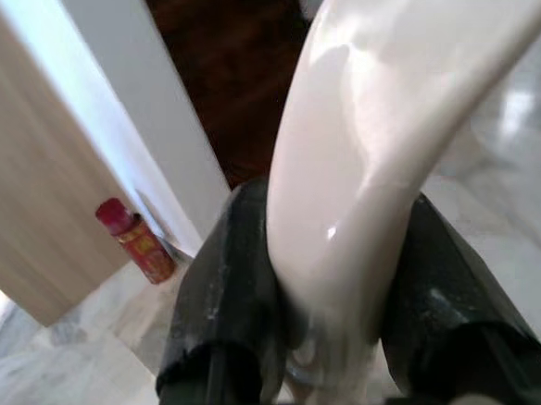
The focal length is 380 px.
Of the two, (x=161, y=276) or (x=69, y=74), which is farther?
(x=161, y=276)

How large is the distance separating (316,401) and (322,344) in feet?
0.047

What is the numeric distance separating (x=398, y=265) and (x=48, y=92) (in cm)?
116.7

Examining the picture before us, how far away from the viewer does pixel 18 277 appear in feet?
3.579

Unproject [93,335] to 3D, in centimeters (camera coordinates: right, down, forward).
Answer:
(-52.2, 39.2, 111.3)

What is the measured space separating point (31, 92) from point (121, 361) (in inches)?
29.33

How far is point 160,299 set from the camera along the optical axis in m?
1.143

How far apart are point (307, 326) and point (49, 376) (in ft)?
4.073

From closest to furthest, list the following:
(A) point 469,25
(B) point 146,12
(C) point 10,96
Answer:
(A) point 469,25, (B) point 146,12, (C) point 10,96

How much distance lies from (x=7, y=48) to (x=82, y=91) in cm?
26.1

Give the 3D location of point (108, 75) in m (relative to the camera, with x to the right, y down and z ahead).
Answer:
(-0.312, -0.246, 0.726)

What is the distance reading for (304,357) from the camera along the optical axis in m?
0.068

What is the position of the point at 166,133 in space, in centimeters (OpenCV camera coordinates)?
(-23.4, -15.5, 84.7)

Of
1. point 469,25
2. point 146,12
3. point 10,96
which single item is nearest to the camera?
point 469,25

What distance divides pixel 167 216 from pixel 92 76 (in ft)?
1.358

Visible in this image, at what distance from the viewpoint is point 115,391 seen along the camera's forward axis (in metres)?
0.941

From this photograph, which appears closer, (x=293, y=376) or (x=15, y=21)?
(x=293, y=376)

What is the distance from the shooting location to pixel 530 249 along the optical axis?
0.881 meters

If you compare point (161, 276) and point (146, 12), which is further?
point (161, 276)

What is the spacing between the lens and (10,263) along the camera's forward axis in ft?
3.493

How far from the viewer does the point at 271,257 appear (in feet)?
0.214

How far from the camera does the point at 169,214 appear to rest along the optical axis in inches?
39.75

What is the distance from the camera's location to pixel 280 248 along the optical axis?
64 millimetres
